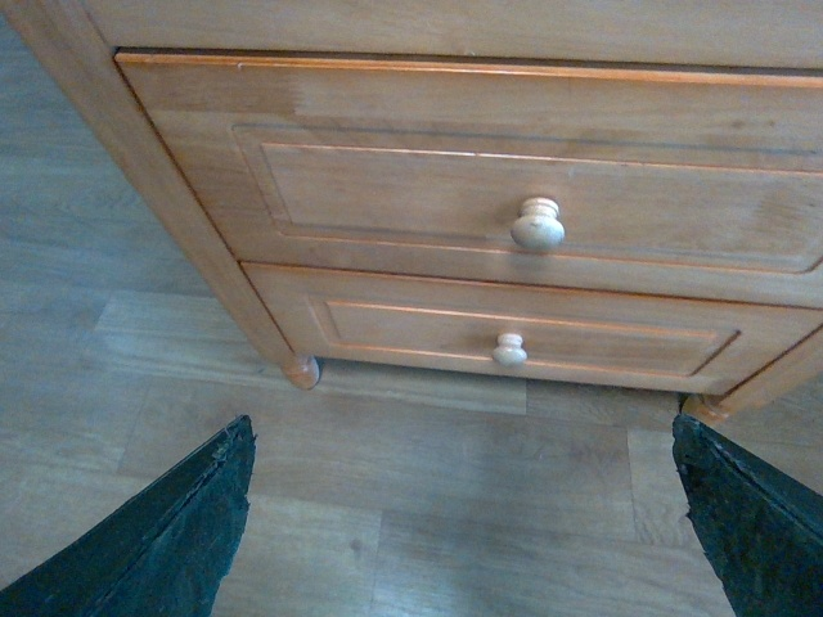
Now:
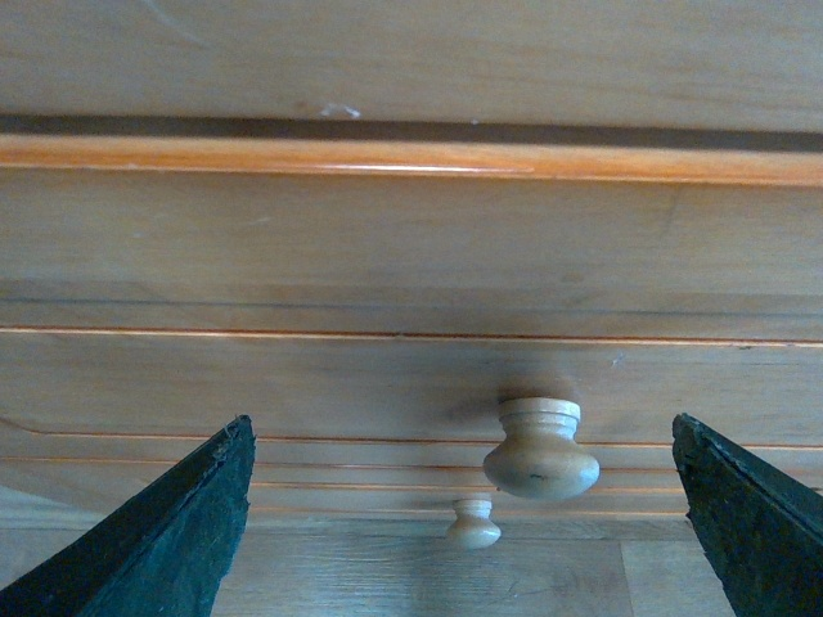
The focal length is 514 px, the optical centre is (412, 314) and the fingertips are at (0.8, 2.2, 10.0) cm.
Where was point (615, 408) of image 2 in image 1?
[575, 213]
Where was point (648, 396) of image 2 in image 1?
[591, 203]
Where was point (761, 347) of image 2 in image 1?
[631, 165]
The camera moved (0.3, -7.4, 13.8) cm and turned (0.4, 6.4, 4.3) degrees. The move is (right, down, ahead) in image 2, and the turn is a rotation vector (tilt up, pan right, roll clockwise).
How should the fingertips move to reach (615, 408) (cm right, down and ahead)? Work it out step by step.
Match in image 1: (575, 213)
Lens distortion: small
With the camera's turn undone = (575, 213) rotated by (-0.4, -6.4, -4.3) degrees = (506, 210)
Disparity in y = 210 - 408 = -198 px
Pixels from centre = 210 - 314 = -104 px
Depth = (focal length × move down - pixels from centre × move ahead) / disparity = (514 × (-7.4) - (-104) × 13.8) / (-198) = (-3803.6 - (-1435.2)) / (-198) = -2368.4 / (-198) = 12.0 cm
Right of the camera = (x - centre x) × depth / focal length = (615 - 412) × 12.0 / 514 = 4.7 cm
Down from the camera = (y - centre y) × depth / focal length = (408 - 314) × 12.0 / 514 = 2.2 cm
From the fingertips = (right, down, depth) - fingertips = (4.7, 2.2, 12.0) - (0.8, 2.2, 10.0) = (3.9, 0.0, 2.0) cm
Between the fingers? no
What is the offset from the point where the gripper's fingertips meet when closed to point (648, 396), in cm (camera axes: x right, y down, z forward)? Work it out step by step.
Match in image 1: (591, 203)
Lens distortion: small
With the camera's turn undone = (591, 203) rotated by (-0.4, -6.4, -4.3) degrees = (520, 200)
Disparity in y = 200 - 396 = -196 px
Pixels from centre = 200 - 314 = -114 px
Depth = (focal length × move down - pixels from centre × move ahead) / disparity = (514 × (-7.4) - (-114) × 13.8) / (-196) = (-3803.6 - (-1573.2)) / (-196) = -2230.4 / (-196) = 11.4 cm
Right of the camera = (x - centre x) × depth / focal length = (648 - 412) × 11.4 / 514 = 5.2 cm
Down from the camera = (y - centre y) × depth / focal length = (396 - 314) × 11.4 / 514 = 1.8 cm
From the fingertips = (right, down, depth) - fingertips = (5.2, 1.8, 11.4) - (0.8, 2.2, 10.0) = (4.4, -0.4, 1.4) cm
Between the fingers? maybe
